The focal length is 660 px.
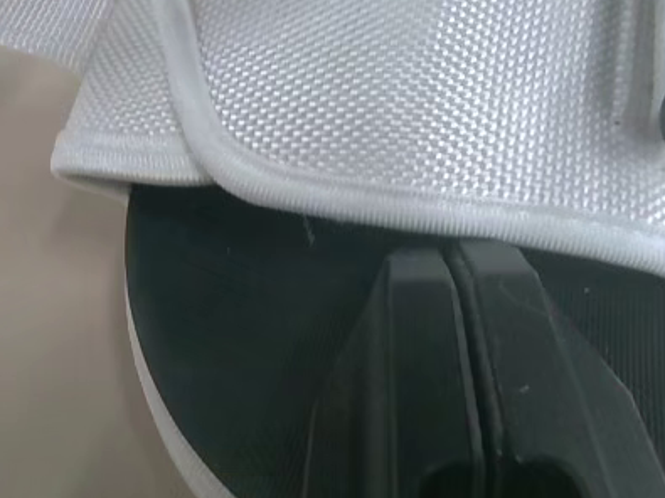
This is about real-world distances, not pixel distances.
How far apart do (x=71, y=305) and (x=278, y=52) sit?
0.203 ft

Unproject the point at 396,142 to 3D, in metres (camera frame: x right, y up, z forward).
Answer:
(0.009, 0.016, 0.096)

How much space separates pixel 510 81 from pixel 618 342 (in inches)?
1.66

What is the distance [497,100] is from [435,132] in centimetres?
1.1

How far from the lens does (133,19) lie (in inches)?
4.87

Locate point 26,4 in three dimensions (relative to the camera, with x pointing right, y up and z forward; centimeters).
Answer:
(-6.4, 5.2, 14.3)

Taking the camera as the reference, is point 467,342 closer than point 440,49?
Yes

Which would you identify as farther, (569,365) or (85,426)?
(85,426)

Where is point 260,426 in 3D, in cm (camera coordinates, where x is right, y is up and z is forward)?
(-1.0, -2.5, 9.4)

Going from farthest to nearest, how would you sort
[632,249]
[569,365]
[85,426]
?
[85,426], [632,249], [569,365]

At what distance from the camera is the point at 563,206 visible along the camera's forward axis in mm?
90

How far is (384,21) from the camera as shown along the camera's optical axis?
10.7 centimetres

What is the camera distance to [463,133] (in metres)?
0.095

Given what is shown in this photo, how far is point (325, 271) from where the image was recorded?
99mm

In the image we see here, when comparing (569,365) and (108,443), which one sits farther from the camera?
(108,443)

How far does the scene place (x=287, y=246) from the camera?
10.3 cm

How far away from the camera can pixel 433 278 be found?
0.235ft

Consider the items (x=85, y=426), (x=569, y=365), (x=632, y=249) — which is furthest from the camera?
(x=85, y=426)

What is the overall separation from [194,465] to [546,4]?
0.090m

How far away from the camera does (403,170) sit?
94 millimetres

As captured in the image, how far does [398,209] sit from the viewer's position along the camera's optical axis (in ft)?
0.303

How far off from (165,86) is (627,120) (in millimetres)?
75
